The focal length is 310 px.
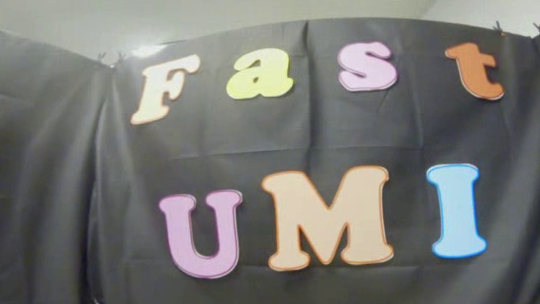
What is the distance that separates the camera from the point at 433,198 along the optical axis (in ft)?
2.541

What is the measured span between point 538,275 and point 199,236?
1.051 meters

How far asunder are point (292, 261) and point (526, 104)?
38.74 inches

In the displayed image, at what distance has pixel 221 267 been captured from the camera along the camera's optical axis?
85.3 cm

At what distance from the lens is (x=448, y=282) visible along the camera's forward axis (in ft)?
2.208

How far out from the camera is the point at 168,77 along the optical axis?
117.4 cm

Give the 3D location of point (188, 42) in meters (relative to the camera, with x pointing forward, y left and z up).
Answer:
(1.225, 0.347, 0.560)

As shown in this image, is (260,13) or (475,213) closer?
(475,213)

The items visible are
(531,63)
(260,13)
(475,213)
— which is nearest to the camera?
(475,213)

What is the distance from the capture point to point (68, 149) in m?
1.040

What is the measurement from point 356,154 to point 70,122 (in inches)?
42.76

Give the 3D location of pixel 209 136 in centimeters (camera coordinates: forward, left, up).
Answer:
(101.7, 19.7, 6.6)

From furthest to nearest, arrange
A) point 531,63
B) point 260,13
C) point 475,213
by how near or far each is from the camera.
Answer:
point 260,13
point 531,63
point 475,213

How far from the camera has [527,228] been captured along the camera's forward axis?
64.1cm

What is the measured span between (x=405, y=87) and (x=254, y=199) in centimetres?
61.8

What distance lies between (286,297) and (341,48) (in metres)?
0.947

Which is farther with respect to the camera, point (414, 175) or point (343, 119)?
point (343, 119)

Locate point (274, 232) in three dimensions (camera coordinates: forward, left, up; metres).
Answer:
(0.850, -0.010, -0.258)

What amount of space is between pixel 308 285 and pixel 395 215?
13.14 inches

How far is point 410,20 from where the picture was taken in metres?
1.018

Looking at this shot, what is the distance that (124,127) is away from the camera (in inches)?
44.54

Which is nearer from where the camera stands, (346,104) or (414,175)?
(414,175)

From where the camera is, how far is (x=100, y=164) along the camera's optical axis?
3.556 feet
